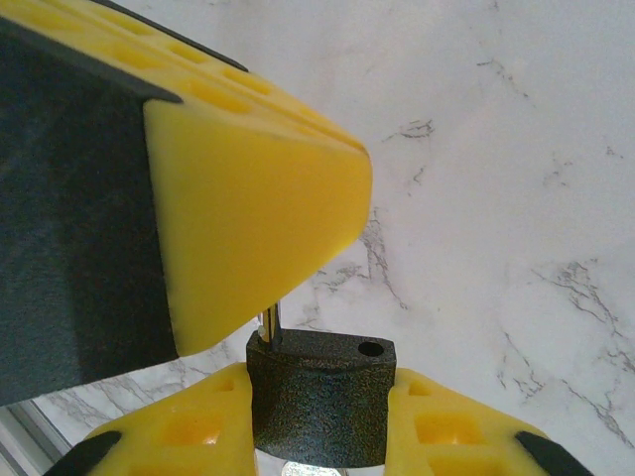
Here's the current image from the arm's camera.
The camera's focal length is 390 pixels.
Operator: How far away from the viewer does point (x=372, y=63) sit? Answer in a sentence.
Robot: It's about 174 millimetres away.
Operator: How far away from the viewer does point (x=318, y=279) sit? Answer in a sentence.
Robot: It's about 188 millimetres away.
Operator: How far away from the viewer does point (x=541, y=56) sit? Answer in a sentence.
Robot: It's about 153 millimetres away.
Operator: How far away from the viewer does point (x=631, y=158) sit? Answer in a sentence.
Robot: It's about 145 millimetres away.
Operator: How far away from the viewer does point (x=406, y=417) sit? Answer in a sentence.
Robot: It's about 69 millimetres away.
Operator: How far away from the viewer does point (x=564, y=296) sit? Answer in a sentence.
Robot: It's about 155 millimetres away.
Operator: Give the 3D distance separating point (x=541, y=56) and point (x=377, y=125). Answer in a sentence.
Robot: I get 69 millimetres.
